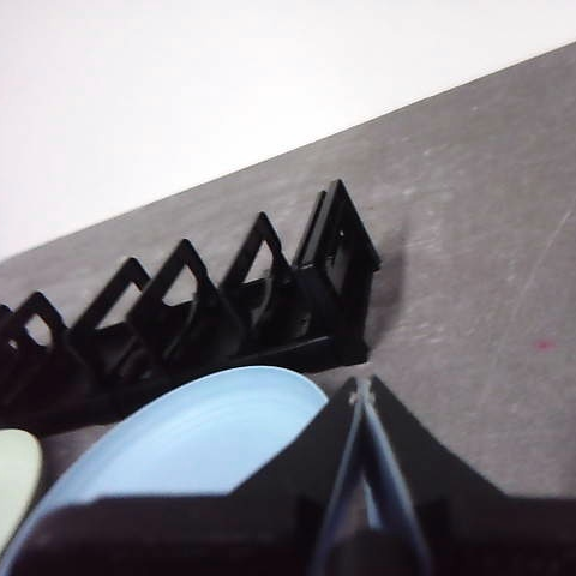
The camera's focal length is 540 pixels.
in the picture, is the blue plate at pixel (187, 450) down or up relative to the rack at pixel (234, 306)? down
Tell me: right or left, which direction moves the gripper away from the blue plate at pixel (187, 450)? right
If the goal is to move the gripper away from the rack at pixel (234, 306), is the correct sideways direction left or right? right
